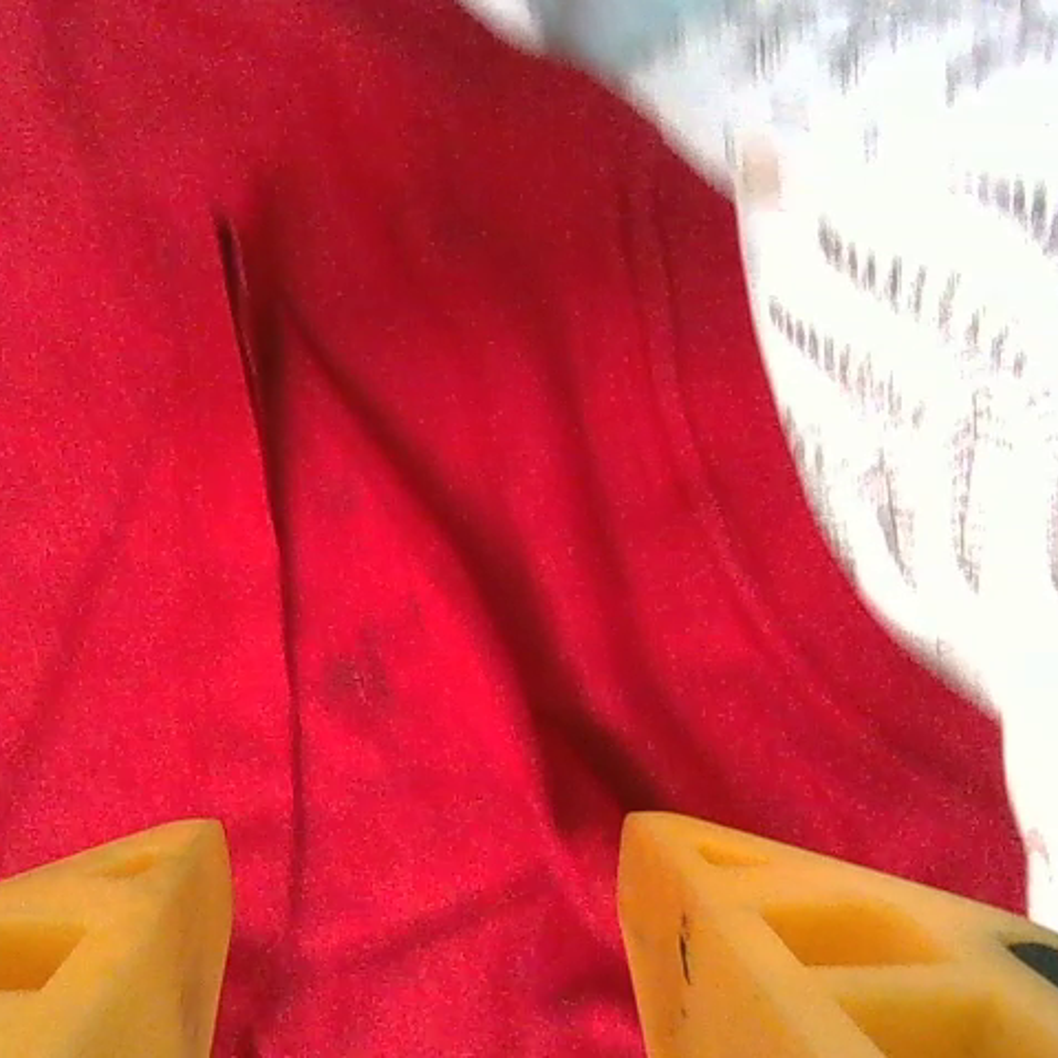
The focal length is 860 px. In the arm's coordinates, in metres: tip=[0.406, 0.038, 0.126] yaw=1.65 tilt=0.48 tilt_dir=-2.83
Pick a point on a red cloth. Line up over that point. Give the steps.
Red cloth: at (439, 589)
Going straight down, the gripper lands at: (477, 694)
Offset right in the image ~ -0.008 m
Offset up in the image ~ 0.025 m
Image right, in the arm's axes = (cos(yaw), sin(yaw)) = (cos(1.65), sin(1.65)) = (-0.079, 0.997)
Image up, in the arm's axes = (-sin(yaw), cos(yaw)) = (-0.997, -0.079)
Move = offset right * image right + offset up * image up = -0.008 * (-0.079, 0.997) + 0.025 * (-0.997, -0.079) = (-0.024, -0.010) m
Goal = tip + move = (0.406, 0.038) + (-0.024, -0.010) = (0.382, 0.028) m
Length of the move = sqrt((-0.024)**2 + (-0.010)**2) = 0.026 m
Already lined up (within 0.02 m)? 0.026 >= 0.02, so no
